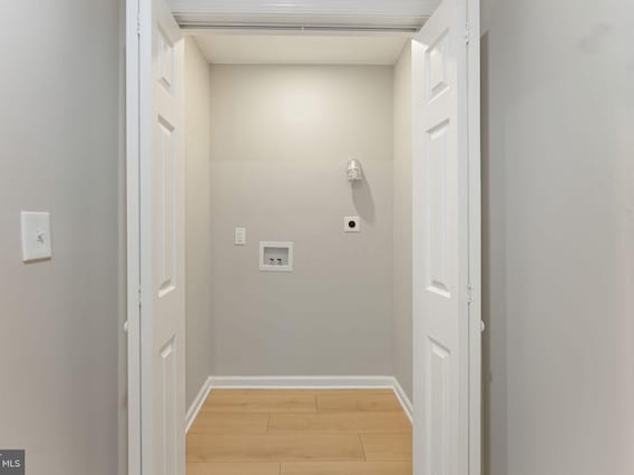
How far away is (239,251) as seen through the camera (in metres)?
3.28

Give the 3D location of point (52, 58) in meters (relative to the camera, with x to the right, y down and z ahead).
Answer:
(-0.73, -0.50, 1.14)

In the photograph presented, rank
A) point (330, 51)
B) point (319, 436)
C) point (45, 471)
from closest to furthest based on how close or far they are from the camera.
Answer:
point (45, 471), point (319, 436), point (330, 51)

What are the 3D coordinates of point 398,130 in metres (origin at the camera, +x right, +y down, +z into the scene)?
(0.61, -0.80, 3.16)

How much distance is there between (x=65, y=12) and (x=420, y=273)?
4.94ft

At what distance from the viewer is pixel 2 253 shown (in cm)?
95

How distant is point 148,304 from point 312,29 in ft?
4.13

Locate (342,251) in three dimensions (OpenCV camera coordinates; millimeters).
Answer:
(201, 115, 3324)

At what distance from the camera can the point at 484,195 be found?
1.54 meters

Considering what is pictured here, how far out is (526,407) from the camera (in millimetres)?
1306

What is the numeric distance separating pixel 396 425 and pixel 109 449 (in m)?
1.81

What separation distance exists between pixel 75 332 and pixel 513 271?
1.39m

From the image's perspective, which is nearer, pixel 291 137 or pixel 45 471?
pixel 45 471

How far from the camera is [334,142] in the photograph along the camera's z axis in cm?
331

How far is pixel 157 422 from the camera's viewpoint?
1396 millimetres

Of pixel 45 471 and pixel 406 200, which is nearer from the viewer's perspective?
pixel 45 471

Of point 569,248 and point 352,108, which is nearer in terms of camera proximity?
point 569,248

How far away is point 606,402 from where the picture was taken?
99 cm

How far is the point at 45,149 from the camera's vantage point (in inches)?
43.5

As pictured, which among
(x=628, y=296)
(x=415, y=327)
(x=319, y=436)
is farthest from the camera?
(x=319, y=436)

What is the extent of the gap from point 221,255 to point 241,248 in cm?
17

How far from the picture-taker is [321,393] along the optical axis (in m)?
3.21

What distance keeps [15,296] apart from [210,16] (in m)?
1.23
